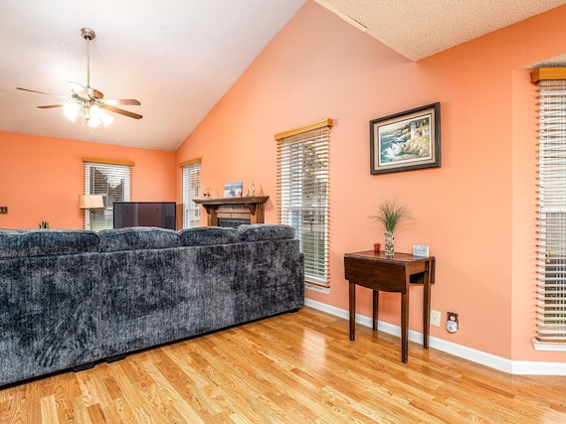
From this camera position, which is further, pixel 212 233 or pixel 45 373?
pixel 212 233

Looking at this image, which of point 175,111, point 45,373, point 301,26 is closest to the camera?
point 45,373

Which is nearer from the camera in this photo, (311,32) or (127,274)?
(127,274)

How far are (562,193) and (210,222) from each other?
4.49m

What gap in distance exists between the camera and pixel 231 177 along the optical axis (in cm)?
507

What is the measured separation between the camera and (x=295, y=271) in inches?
131

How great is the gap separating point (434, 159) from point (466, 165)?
0.23 meters

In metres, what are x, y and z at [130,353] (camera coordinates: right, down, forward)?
(-1.17, 1.08, 2.36)

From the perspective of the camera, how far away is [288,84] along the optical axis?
4.02 m

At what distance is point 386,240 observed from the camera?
2.67 metres

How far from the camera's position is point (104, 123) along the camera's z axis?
3.49 meters

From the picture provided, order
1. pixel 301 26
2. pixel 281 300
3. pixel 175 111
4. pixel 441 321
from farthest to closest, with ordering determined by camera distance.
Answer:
1. pixel 175 111
2. pixel 301 26
3. pixel 281 300
4. pixel 441 321

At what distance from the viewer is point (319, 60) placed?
3.58 metres

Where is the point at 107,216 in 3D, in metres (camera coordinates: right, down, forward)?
(-3.43, 0.10, 6.00)

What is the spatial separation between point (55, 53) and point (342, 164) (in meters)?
3.81

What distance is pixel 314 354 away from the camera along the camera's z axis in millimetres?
2369

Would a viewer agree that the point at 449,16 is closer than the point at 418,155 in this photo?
Yes

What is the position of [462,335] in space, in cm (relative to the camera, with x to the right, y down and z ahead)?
(135, 93, 238)

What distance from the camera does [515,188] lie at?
217cm

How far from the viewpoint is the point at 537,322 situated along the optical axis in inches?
84.7

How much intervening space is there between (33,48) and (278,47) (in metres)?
3.02

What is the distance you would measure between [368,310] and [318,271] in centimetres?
75

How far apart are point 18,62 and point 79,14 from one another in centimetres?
118
